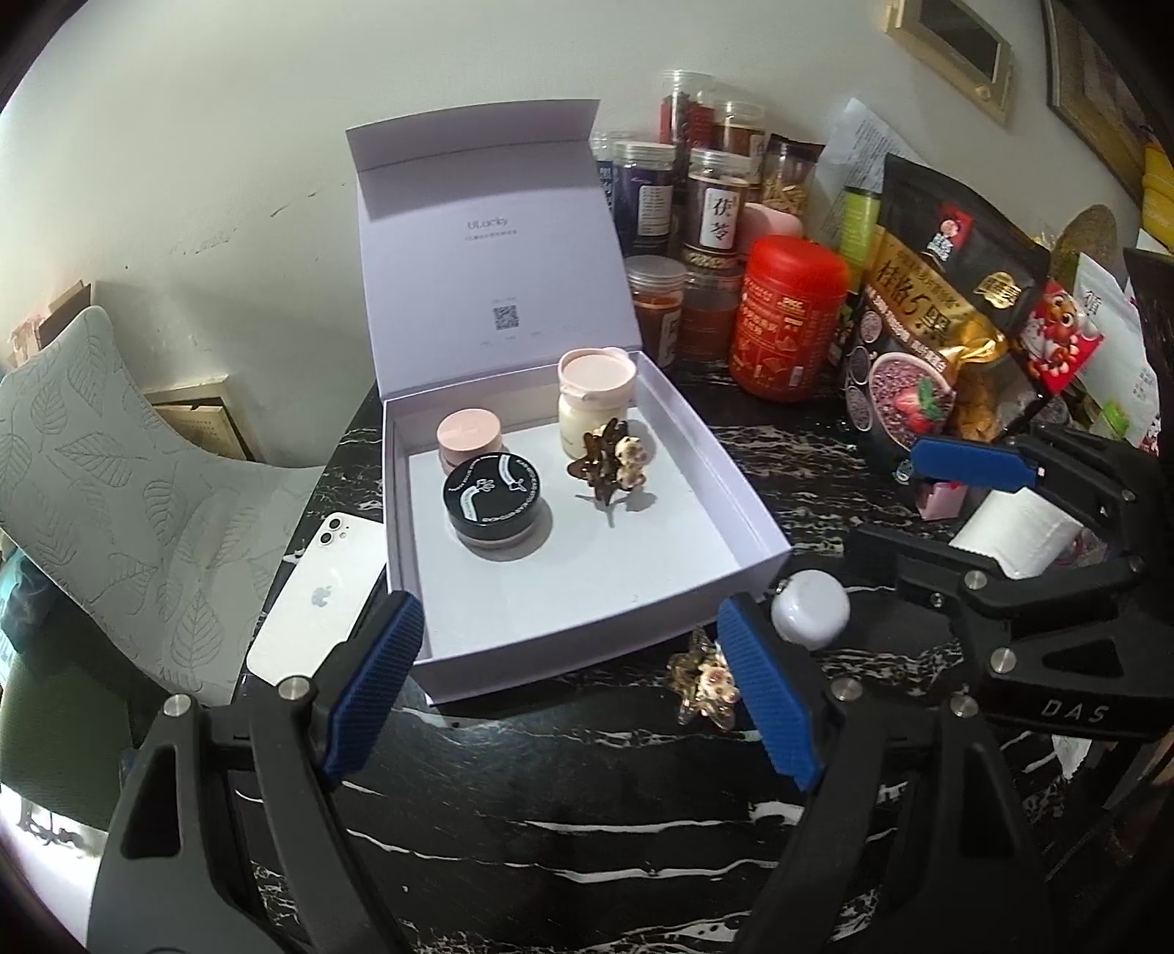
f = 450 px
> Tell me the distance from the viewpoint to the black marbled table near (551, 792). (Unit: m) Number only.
0.197
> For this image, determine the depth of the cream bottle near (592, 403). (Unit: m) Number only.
0.322
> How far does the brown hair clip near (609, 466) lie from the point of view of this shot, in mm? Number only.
314
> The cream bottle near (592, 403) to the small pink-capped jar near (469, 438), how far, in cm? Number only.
9.6
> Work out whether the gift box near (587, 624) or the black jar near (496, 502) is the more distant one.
black jar
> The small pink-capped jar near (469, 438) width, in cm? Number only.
5.3
